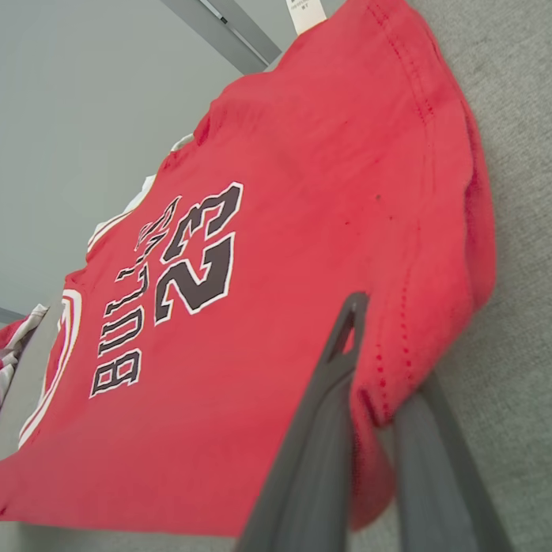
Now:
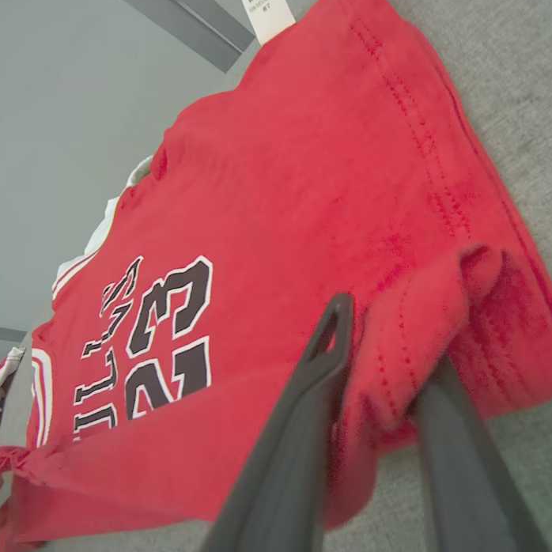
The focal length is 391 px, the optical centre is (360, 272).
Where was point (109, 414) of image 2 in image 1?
[137, 314]
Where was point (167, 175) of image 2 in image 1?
[208, 140]
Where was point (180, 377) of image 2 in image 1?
[208, 265]
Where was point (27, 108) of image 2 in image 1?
[78, 102]
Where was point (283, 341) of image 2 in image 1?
[295, 214]
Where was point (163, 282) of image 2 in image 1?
[199, 205]
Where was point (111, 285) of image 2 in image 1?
[148, 224]
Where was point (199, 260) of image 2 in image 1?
[232, 185]
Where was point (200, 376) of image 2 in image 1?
[224, 262]
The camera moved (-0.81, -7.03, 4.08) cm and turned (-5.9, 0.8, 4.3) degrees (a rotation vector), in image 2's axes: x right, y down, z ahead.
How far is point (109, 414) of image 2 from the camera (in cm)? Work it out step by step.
Same point in image 1: (137, 314)
Lens distortion: small
Without the rotation = (137, 314) rotated by (5.9, -0.8, -4.3) degrees = (134, 291)
Parallax in y = 291 − 414 = -123 px
Pixels from centre = 291 − 272 = 19 px
Depth = (focal length × move down − pixels from centre × move ahead) ÷ parallax = (391 × (-7.03) − 19 × 4.08) ÷ (-123) = (-2748.73 − 77.52) ÷ (-123) = -2826.25 ÷ (-123) = 23.0 cm
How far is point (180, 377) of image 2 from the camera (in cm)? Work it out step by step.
Same point in image 1: (208, 265)
Lens distortion: small
Without the rotation = (208, 265) rotated by (5.9, -0.8, -4.3) degrees = (199, 236)
Parallax in y = 236 − 377 = -141 px
Pixels from centre = 236 − 272 = -36 px
Depth = (focal length × move down − pixels from centre × move ahead) ÷ parallax = (391 × (-7.03) − (-36) × 4.08) ÷ (-141) = (-2748.73 − (-146.88)) ÷ (-141) = -2601.85 ÷ (-141) = 18.5 cm
